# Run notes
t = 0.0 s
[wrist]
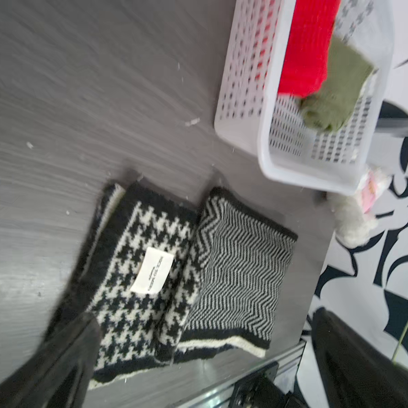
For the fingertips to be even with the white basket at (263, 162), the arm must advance five inches.
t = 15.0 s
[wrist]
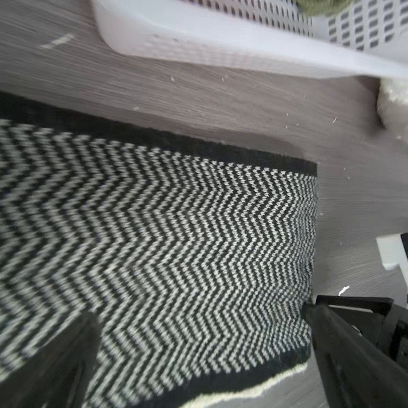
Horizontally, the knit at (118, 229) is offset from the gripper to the left.
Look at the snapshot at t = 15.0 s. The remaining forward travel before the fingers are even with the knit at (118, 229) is three inches.
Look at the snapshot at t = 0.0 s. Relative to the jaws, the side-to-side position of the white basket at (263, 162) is two inches to the right.
